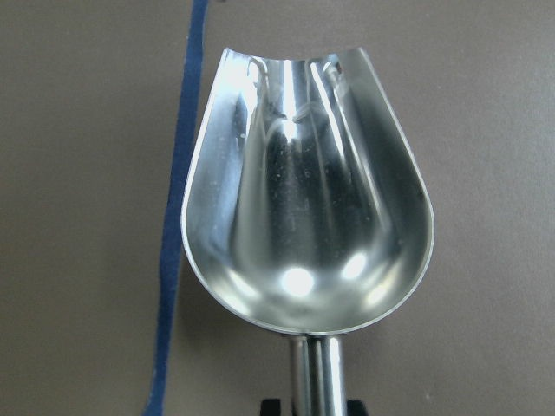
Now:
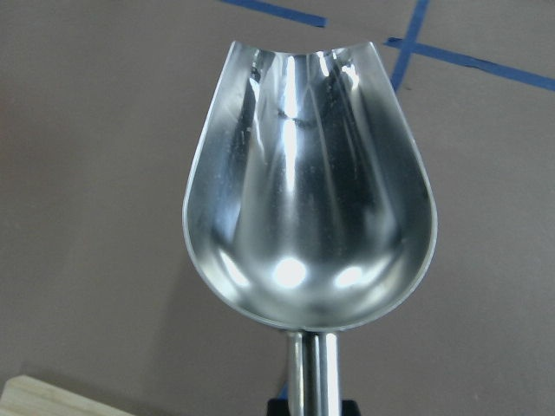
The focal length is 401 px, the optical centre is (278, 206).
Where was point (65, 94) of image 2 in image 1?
out of view
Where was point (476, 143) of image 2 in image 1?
[328, 50]
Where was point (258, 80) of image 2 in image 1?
moved
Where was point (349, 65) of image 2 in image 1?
moved
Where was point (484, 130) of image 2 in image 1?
[333, 32]
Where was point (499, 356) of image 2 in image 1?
[442, 326]
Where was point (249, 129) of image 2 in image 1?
moved
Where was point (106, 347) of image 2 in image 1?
out of view
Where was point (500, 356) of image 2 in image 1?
[443, 325]
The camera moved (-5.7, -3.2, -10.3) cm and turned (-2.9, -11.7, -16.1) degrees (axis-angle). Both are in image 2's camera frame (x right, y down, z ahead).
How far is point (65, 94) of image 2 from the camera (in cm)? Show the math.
In image 1: out of view, so can't triangulate
Depth by eye ≈ 35.4 cm
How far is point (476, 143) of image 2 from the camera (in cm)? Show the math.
In image 1: (328, 50)
Lens distortion: small
Without the rotation = (328, 50) rotated by (2.9, 11.7, 16.1) degrees = (464, 50)
Parallax in y = 50 − 143 = -93 px
Pixels from centre = 50 − 206 = -156 px
Depth = (focal length × move down − pixels from centre × move ahead) ÷ parallax = (401 × (-3.2) − (-156) × (-10.3)) ÷ (-93) = (-1283.2 − 1606.8) ÷ (-93) = -2890 ÷ (-93) = 31.1 cm
